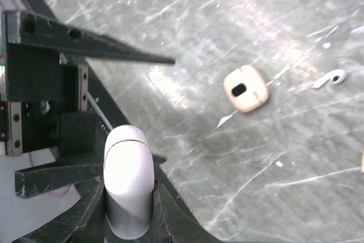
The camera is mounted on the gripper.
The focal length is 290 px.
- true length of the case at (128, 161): 2.2 in
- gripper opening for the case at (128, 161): 0.9 in
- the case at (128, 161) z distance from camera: 4.9 in
